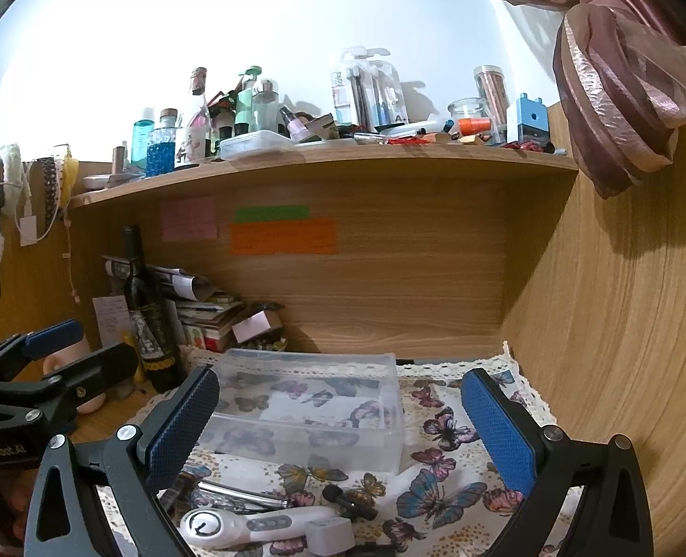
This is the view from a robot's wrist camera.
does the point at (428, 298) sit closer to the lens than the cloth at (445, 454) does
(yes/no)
No.

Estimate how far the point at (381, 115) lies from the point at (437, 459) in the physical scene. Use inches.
19.8 inches.

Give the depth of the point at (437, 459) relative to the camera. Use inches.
11.2 inches.

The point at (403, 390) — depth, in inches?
16.8 inches.

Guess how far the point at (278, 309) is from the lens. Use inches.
22.0 inches.

